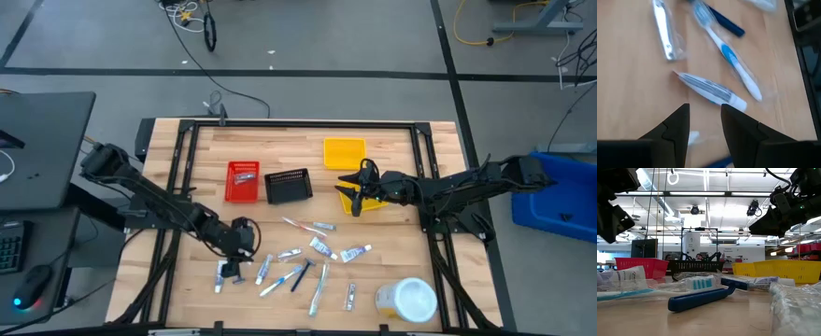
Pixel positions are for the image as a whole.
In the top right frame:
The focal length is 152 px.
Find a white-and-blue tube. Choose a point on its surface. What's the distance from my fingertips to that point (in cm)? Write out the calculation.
Where the fingertips would meet: pixel (706, 111), depth ≈ 11.0 cm
White-and-blue tube: pixel (712, 91), depth ≈ 17.3 cm
Ahead = object depth − fingertip depth = 17.3 − 11.0 = 6.3 cm
Right of the fingertips ≈ 1.3 cm
Down from the fingertips ≈ -1.2 cm
Total distance = √(ahead² + right² + down²) = √(6.3² + 1.3² + (-1.2)²) = 6.5 cm
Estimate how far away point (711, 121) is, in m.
0.184
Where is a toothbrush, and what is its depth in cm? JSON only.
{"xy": [729, 53], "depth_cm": 20.5}
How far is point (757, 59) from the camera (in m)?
0.229
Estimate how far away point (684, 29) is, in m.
0.207
